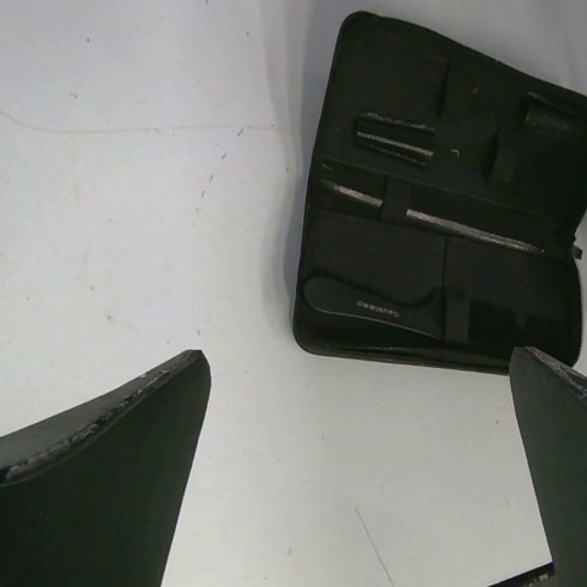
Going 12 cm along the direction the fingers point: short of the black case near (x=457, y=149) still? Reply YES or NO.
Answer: YES
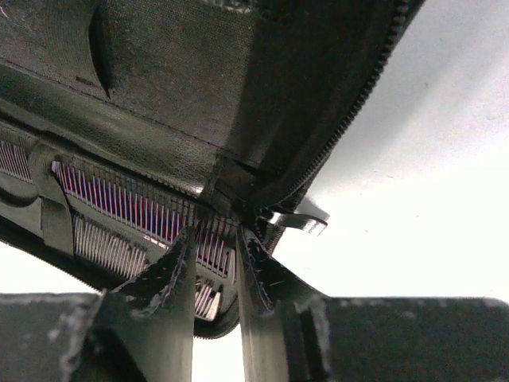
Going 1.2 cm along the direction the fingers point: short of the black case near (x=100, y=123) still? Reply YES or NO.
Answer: YES
